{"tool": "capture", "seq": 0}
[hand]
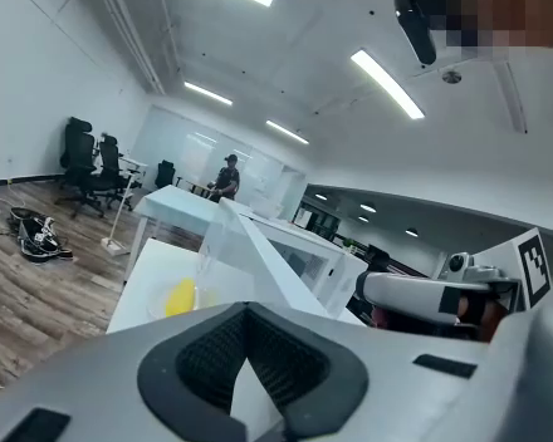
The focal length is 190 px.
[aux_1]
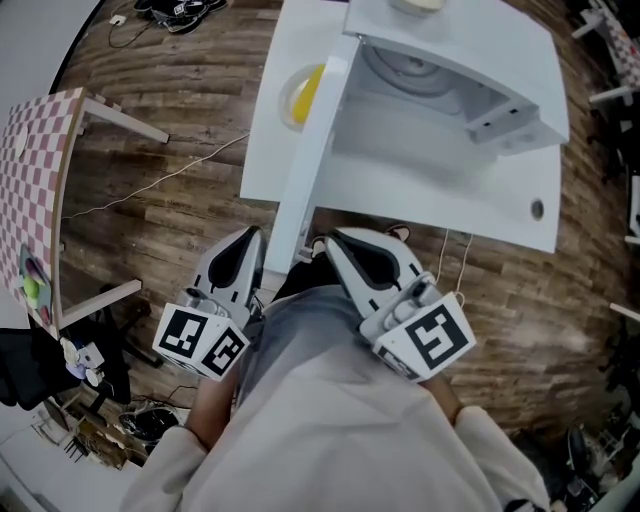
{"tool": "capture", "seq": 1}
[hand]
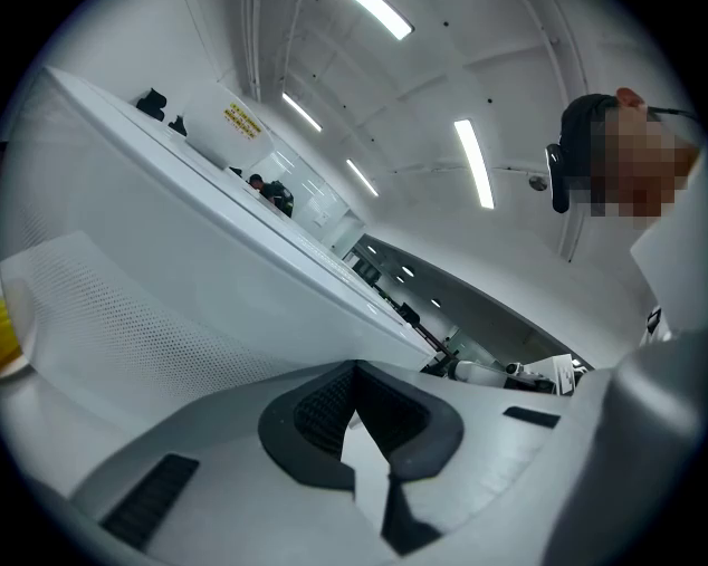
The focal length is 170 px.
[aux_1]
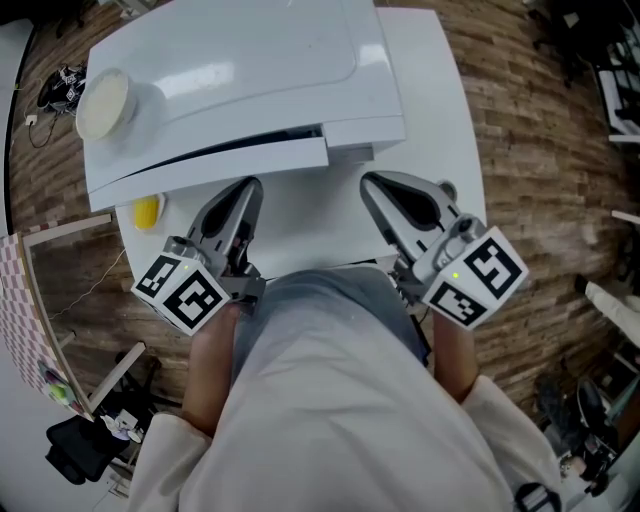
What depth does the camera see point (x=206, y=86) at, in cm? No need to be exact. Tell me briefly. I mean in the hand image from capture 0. Roughly 424 cm from the viewpoint.
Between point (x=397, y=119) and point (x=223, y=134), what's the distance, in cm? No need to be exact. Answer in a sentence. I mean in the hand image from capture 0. I get 442 cm.
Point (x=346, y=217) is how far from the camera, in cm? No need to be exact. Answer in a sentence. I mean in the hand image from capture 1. Point (x=346, y=217) sits about 534 cm away.
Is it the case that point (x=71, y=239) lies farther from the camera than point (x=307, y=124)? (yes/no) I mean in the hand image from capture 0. no
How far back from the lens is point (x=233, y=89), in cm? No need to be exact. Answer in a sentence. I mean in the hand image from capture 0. The camera is 456 cm from point (x=233, y=89).
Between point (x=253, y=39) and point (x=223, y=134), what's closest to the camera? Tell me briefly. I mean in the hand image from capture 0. Looks like point (x=253, y=39).
